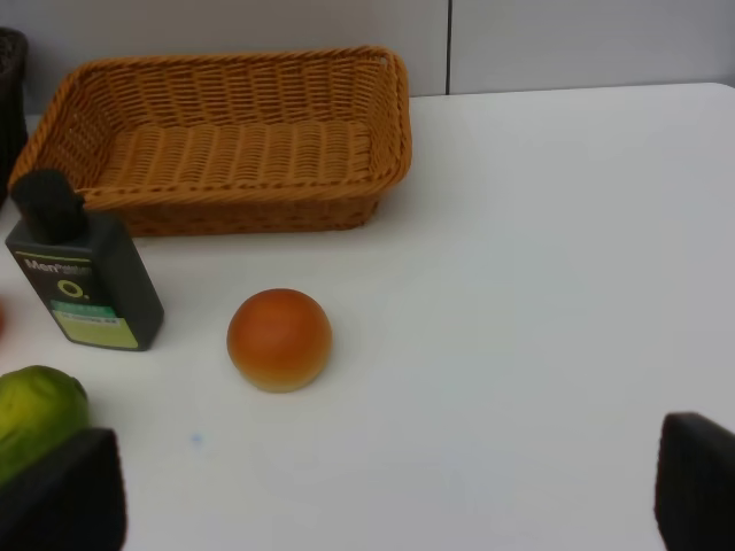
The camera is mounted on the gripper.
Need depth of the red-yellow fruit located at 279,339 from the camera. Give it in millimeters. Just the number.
418
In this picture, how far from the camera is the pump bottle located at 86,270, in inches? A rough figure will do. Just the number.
16
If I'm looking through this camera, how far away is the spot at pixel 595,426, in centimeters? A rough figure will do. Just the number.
41
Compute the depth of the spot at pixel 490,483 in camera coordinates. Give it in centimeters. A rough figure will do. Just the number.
39
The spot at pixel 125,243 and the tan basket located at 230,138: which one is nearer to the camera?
spot at pixel 125,243
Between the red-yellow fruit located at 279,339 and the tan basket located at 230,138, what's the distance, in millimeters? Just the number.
280
